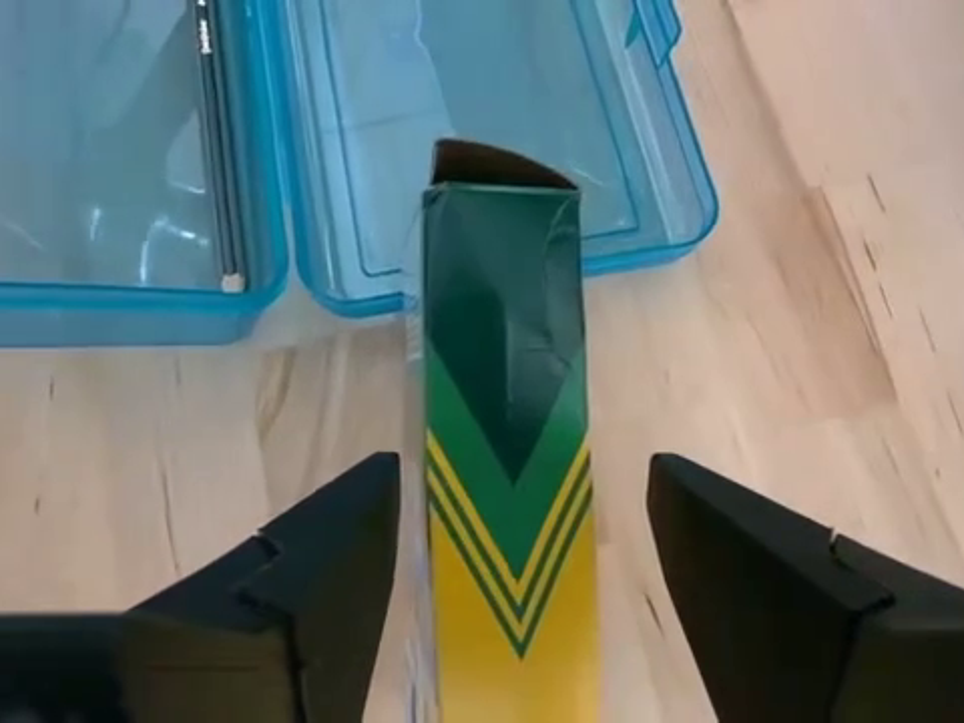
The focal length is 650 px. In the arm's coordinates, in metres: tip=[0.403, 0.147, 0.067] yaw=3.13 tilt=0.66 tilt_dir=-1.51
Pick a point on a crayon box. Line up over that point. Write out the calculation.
Crayon box: pixel (509, 432)
Going straight down, the gripper lands at: (532, 475)
Offset right in the picture ≈ -0.004 m
Offset up in the picture ≈ 0.003 m
Picture right, in the arm's axes = (cos(yaw), sin(yaw)) = (cos(3.13), sin(3.13)) = (-1.000, 0.012)
Picture up, in the arm's axes = (-sin(yaw), cos(yaw)) = (-0.012, -1.000)
Move = offset right · picture right + offset up · picture up = -0.004 · (-1.000, 0.012) + 0.003 · (-0.012, -1.000) = (0.004, -0.003) m
Goal = tip + move = (0.403, 0.147) + (0.004, -0.003) = (0.407, 0.144) m
Distance to move = √(0.004² + (-0.003)²) = 0.005 m
Already lined up (within 0.02 m)? 0.005 < 0.02, so yes
